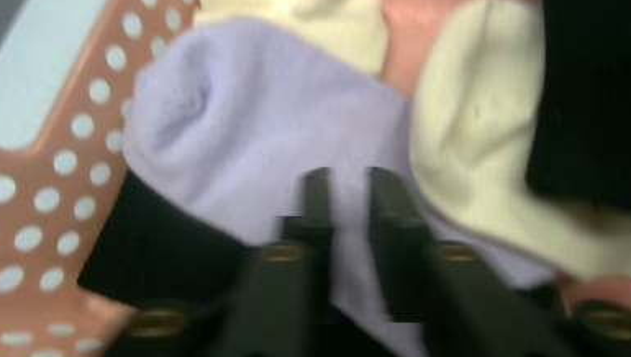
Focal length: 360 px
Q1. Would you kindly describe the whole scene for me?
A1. Several socks in lavender, cream and black are piled in a pinkish-orange plastic basket with round holes in its side. The dark jaws of a gripper reach in from the bottom of the picture, over the socks. The view is close up and somewhat blurry.

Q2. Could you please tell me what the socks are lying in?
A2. A pinkish-orange basket with holes

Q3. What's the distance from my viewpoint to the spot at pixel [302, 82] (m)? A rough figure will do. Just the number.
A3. 0.13

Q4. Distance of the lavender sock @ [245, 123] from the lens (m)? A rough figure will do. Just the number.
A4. 0.13

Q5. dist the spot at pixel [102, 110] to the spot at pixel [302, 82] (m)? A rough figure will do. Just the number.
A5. 0.08

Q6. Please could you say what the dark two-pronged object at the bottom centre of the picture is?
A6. The gripper's jaws

